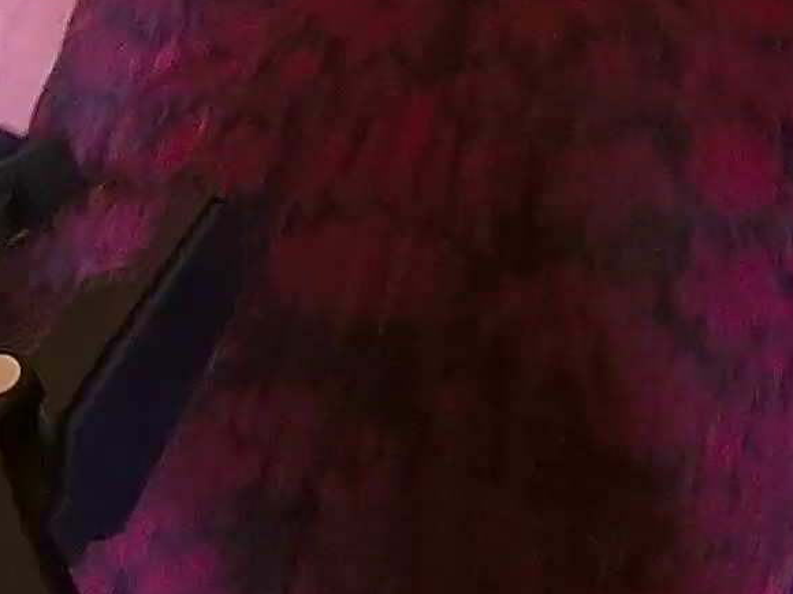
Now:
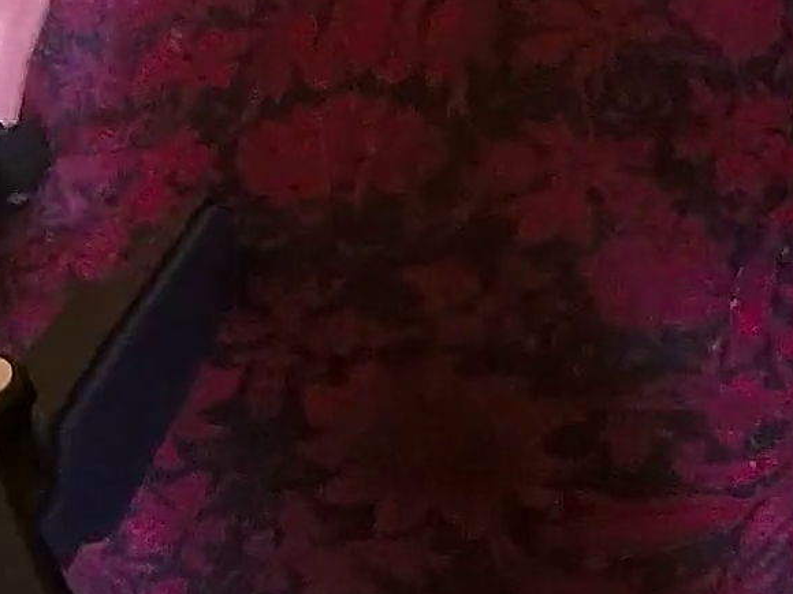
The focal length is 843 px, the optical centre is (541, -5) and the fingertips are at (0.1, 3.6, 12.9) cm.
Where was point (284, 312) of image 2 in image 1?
[299, 412]
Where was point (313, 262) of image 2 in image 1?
[331, 371]
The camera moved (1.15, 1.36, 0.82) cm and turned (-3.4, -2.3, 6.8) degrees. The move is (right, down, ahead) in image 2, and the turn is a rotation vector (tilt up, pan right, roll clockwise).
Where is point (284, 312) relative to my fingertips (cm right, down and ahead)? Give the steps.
Match in image 1: (299, 412)
Lens distortion: significant, but it mostly cancels in the depth
With the camera's turn undone = (299, 412) rotated by (3.4, 2.3, -6.8) degrees = (387, 371)
Disparity in x = 387 - 284 = 103 px
Pixels from centre = 387 - 541 = -154 px
Depth = (focal length × move right - pixels from centre × move ahead) / disparity = (843 × 1.15 - (-154) × 0.82) / 103 = (969.45 - (-126.28)) / 103 = 1095.73 / 103 = 10.6 cm
Right of the camera ≈ -3.6 cm
Down from the camera ≈ 4.4 cm
Offset = (right, down, depth) - fingertips = (-3.6, 4.4, 10.6) - (0.1, 3.6, 12.9) = (-3.7, 0.8, -2.3) cm
Is that point where the fingertips would close? maybe
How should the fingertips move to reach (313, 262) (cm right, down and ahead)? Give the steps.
Match in image 1: (331, 371)
Lens distortion: significant, but it mostly cancels in the depth
With the camera's turn undone = (331, 371) rotated by (3.4, 2.3, -6.8) degrees = (413, 329)
Disparity in x = 413 - 313 = 100 px
Pixels from centre = 413 - 541 = -128 px
Depth = (focal length × move right - pixels from centre × move ahead) / disparity = (843 × 1.15 - (-128) × 0.82) / 100 = (969.45 - (-104.96)) / 100 = 1074.41 / 100 = 10.7 cm
Right of the camera ≈ -3.1 cm
Down from the camera ≈ 3.6 cm
Offset = (right, down, depth) - fingertips = (-3.1, 3.6, 10.7) - (0.1, 3.6, 12.9) = (-3.2, 0.0, -2.2) cm
Is that point where the fingertips would close? maybe
